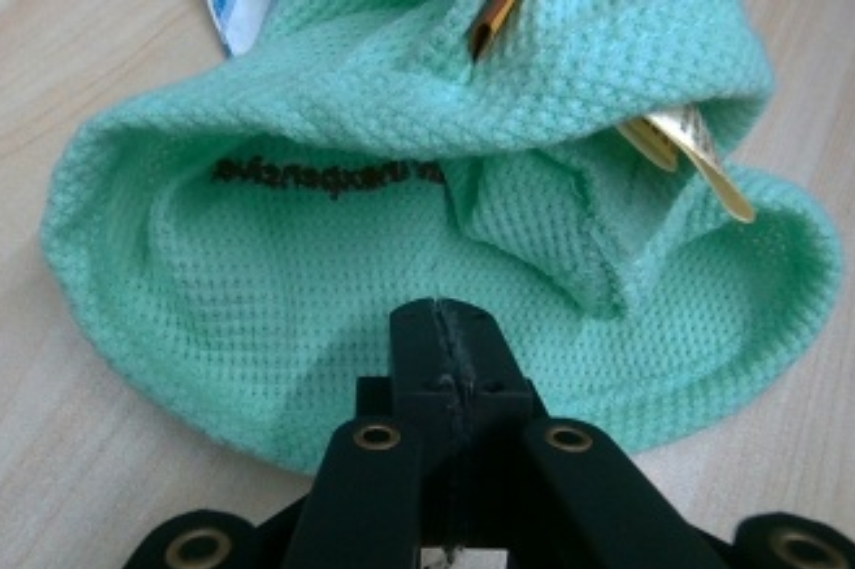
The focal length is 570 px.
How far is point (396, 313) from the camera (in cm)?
9.5
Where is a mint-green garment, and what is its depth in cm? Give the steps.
Location: (357, 300)
Opposite edges: (42, 237), (835, 237)
Size in the image = 835 − 42 = 793 px
True size ≈ 14.9 cm
Depth = focal length × true size / size in the image = 570 × 14.9 / 793 = 10.7 cm
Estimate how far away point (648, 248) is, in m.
0.102
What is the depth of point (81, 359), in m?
0.107
